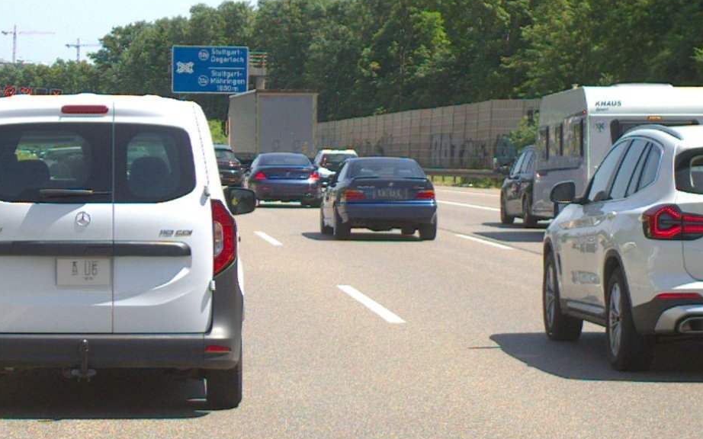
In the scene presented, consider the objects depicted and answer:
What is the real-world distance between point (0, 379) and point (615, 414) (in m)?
3.54

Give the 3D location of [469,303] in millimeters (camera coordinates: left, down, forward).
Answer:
(-1139, 811, 25344)

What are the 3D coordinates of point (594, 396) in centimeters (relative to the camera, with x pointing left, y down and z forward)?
(-148, 108, 1609)

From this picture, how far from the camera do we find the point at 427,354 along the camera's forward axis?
63.0ft

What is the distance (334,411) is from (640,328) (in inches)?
134

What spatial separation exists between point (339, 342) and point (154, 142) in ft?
20.8

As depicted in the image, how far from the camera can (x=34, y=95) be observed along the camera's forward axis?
1447cm

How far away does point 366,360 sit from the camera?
18678 mm

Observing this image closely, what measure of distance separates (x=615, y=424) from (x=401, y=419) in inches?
46.5

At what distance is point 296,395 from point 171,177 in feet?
7.90

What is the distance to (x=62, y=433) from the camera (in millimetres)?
13730

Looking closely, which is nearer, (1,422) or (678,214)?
(1,422)

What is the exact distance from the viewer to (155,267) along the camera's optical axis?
13982 mm

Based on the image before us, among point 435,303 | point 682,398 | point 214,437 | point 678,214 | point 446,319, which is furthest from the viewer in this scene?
point 435,303

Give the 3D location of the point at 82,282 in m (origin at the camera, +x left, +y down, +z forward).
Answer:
(1.44, 0.34, 14.00)

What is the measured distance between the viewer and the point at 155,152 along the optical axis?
14058mm

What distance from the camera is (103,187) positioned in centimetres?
1408

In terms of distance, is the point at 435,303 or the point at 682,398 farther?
the point at 435,303

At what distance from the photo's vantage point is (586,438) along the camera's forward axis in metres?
13.7

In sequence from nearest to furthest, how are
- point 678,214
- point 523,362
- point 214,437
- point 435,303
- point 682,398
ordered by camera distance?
1. point 214,437
2. point 682,398
3. point 678,214
4. point 523,362
5. point 435,303

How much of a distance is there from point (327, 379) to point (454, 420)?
255 centimetres

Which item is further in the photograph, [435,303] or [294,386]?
[435,303]

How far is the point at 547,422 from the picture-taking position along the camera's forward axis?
14581 mm
